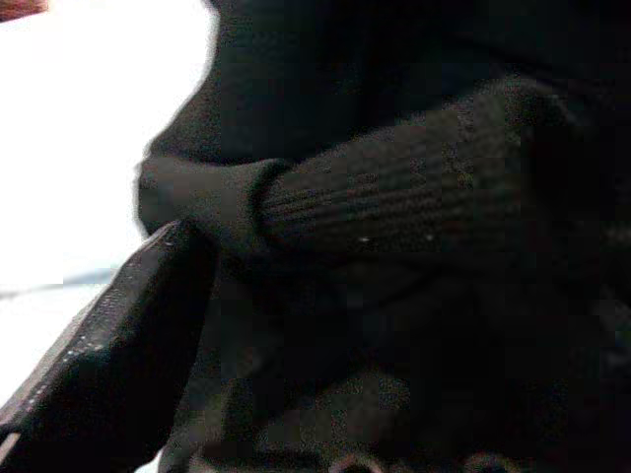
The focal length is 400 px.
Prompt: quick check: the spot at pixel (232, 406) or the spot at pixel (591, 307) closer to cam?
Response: the spot at pixel (591, 307)

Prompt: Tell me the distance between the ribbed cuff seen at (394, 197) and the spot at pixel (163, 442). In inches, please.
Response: 2.3 inches

